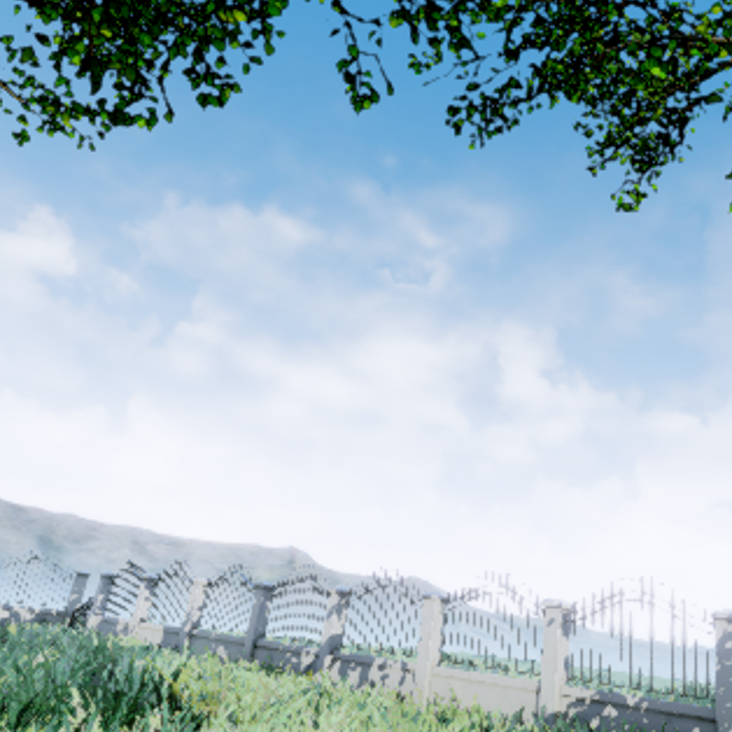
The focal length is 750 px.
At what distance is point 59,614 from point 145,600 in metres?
5.65

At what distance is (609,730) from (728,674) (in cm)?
235

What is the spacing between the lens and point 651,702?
11691mm

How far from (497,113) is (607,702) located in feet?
48.9

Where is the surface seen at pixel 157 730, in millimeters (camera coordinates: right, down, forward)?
(-2011, 3678, 8522)

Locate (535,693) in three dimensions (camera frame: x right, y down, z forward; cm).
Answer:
(313, 571, 1346)

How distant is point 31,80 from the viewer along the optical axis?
2250 cm

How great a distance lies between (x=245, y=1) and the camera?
10.5 metres

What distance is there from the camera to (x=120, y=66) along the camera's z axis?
10.6 meters

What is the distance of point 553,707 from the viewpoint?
12.9m

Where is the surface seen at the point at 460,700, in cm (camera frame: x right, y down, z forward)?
(194, 615, 1447)

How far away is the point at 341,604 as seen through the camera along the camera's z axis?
18344mm

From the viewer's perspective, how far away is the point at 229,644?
21.4 metres

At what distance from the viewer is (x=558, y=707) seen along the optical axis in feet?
42.6

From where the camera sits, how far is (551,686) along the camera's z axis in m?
13.1
